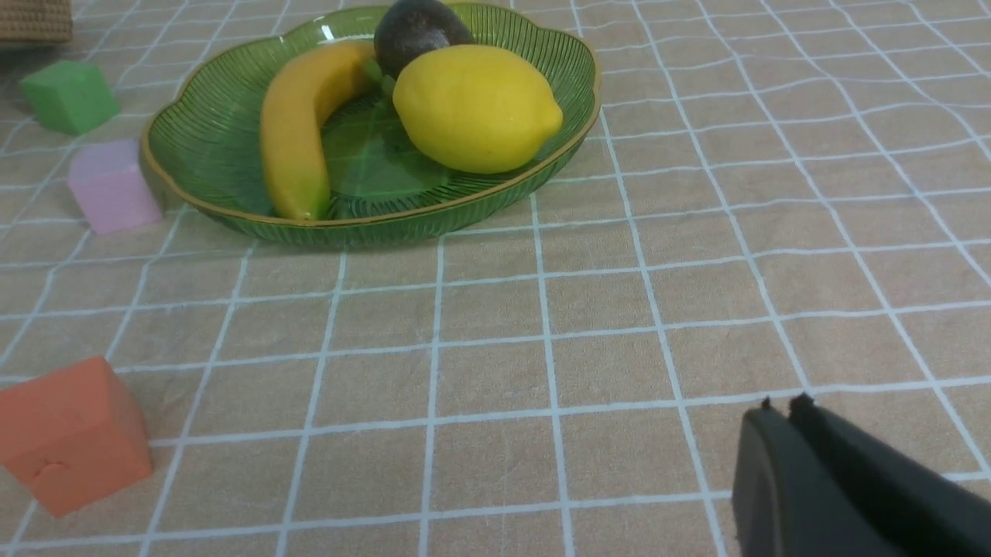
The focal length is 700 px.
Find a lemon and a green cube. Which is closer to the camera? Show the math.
Lemon: at (473, 95), depth ≈ 34.9 cm
Green cube: at (66, 90), depth ≈ 44.6 cm
Depths: 34.9 < 44.6
Closer to the camera: lemon
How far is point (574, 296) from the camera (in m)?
0.316
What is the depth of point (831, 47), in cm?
46.9
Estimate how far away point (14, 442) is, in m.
0.235
